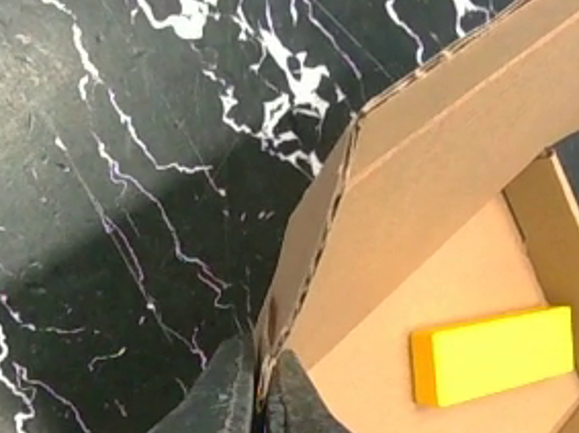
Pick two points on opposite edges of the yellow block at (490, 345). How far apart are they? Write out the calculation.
Actual span ~ 3.0 cm
Endpoints: (486, 320), (498, 390)
Span in the image = sqrt((498 - 486)**2 + (390 - 320)**2) = 71 px
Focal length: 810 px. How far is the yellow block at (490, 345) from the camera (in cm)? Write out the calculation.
Depth = focal length * actual span / span in the image = 810 * 3.0 / 71 = 34.2 cm
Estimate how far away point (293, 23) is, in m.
0.300
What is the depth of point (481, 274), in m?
0.343
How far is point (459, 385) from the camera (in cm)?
31.6
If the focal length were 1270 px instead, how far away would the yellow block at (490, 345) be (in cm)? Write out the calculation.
Depth = focal length * actual span / span in the image = 1270 * 3.0 / 71 = 53.7 cm
